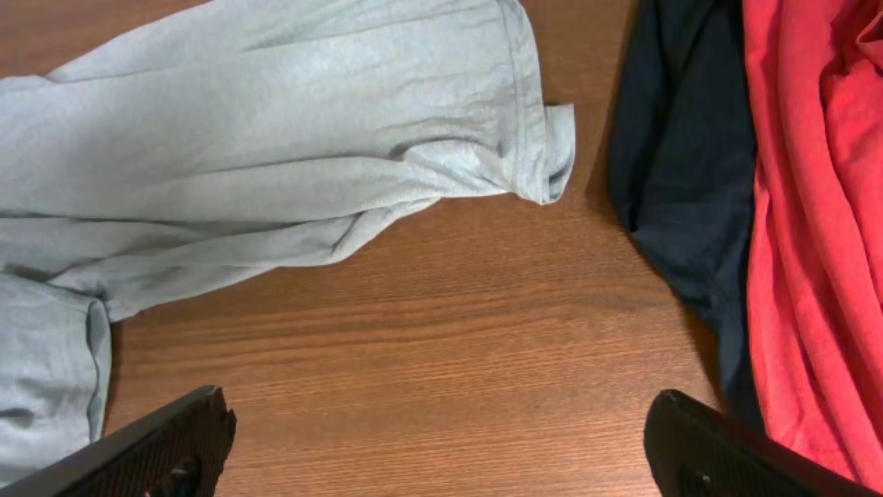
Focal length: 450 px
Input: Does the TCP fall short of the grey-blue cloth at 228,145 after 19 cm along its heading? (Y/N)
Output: Y.
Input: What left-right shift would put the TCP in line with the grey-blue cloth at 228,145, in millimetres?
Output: 177 left
